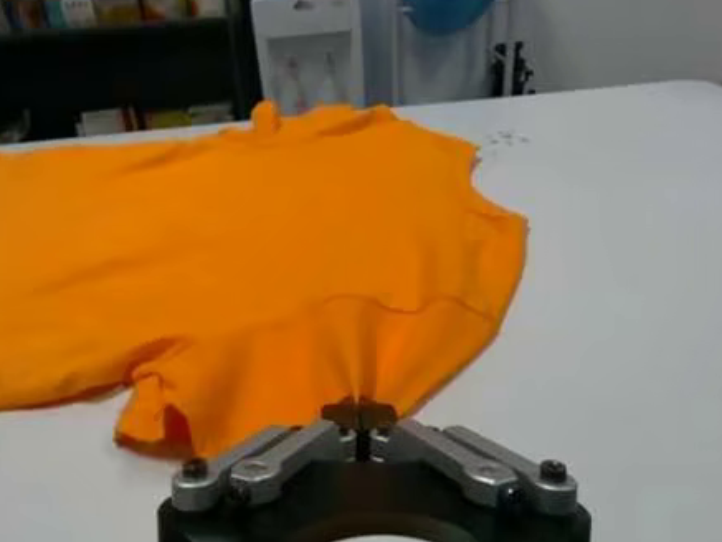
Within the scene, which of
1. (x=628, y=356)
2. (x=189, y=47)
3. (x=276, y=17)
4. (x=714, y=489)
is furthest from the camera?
(x=189, y=47)

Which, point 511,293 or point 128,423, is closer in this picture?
point 128,423

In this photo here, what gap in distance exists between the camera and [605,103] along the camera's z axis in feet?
2.07

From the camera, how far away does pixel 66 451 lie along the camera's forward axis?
0.732ft

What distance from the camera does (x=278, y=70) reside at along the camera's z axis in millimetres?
1550

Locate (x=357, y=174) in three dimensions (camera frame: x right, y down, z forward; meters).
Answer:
(-0.004, -0.084, 0.478)

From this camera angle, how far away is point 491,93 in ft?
6.24

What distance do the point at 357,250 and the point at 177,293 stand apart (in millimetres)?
118

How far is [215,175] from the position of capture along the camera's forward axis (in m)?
0.51

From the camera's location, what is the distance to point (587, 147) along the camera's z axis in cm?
50.7

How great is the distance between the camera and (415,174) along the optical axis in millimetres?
465

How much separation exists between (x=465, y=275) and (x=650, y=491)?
0.506 feet

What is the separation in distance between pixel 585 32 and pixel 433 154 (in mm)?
1685

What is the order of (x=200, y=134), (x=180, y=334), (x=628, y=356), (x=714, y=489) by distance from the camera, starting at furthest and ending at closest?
(x=200, y=134), (x=180, y=334), (x=628, y=356), (x=714, y=489)

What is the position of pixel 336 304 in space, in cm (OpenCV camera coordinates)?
(-1.3, 1.8, 28.6)

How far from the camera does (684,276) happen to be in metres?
0.32

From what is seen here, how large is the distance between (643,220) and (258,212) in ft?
0.90

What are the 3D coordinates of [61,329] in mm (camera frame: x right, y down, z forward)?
(-168, 33, 296)

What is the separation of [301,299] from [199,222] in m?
0.15

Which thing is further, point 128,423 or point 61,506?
point 128,423

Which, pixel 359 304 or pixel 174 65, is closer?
pixel 359 304

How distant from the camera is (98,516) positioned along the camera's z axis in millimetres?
195

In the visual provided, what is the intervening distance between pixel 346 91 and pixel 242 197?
123.2 cm
